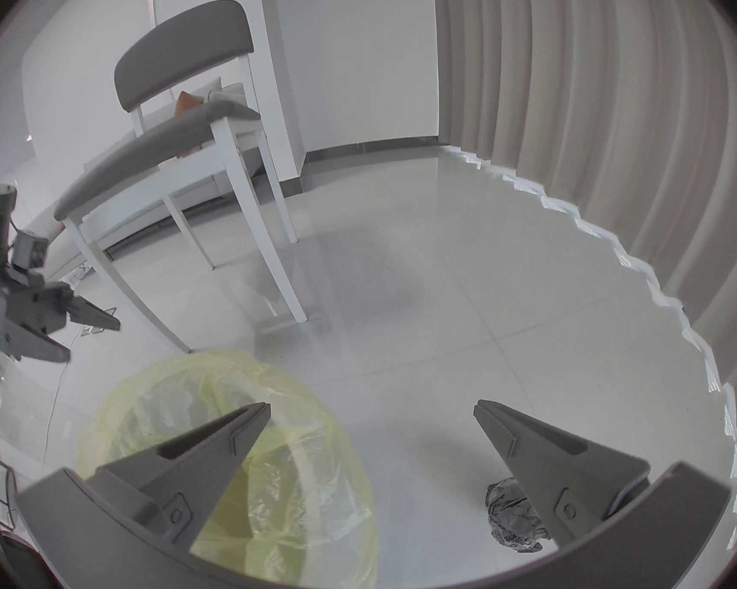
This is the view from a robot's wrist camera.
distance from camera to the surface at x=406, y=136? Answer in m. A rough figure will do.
1.58 metres
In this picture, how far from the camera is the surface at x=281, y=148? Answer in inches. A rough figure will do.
37 inches
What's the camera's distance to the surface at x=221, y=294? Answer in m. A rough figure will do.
0.62 metres
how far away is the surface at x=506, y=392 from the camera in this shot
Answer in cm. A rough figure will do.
34 centimetres
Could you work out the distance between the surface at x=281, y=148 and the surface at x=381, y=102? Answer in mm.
997 millimetres
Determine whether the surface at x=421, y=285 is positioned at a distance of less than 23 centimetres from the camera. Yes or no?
No
